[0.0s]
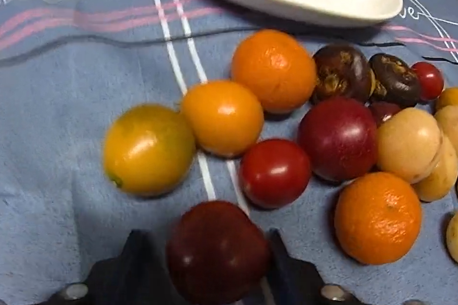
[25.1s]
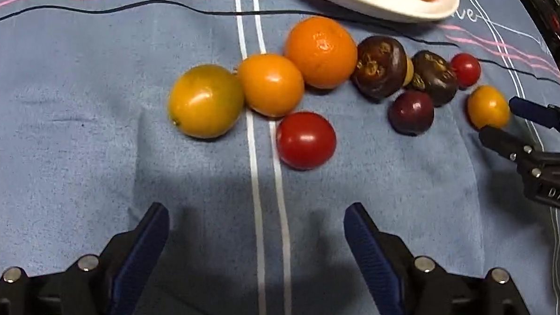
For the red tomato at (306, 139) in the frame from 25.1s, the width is 32 mm.
